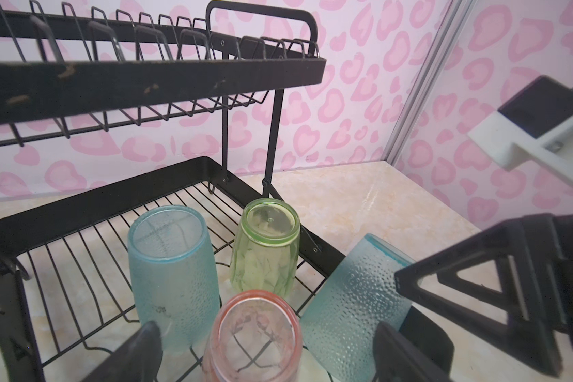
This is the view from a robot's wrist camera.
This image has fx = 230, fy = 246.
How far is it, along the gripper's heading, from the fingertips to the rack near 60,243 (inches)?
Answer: Around 7.3 inches to go.
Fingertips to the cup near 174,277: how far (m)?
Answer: The cup near 174,277 is 0.098 metres away.
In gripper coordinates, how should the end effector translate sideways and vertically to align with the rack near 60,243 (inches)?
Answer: It's 10.7 inches left and 3.7 inches down.
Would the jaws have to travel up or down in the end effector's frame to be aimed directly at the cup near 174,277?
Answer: Go down.
